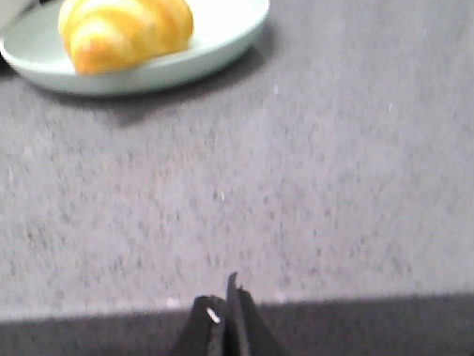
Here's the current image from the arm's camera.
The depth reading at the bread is 246 millimetres.
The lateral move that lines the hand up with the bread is 59 millimetres left.
